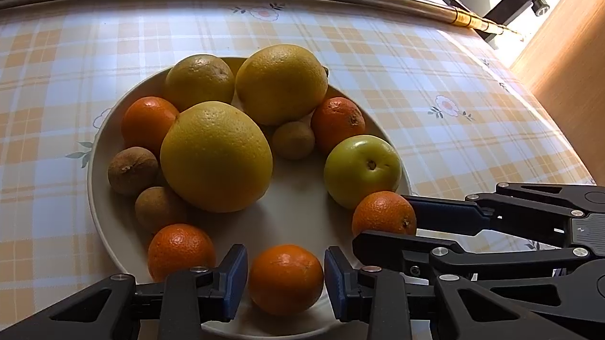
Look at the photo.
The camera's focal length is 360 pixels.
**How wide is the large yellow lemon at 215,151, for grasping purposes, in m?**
0.059 m

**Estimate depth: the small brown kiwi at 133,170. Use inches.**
7.0 in

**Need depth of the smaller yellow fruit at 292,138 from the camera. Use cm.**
22.6 cm

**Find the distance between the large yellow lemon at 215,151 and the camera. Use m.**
0.165 m

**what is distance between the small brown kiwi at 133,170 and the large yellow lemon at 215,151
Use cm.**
5.0 cm

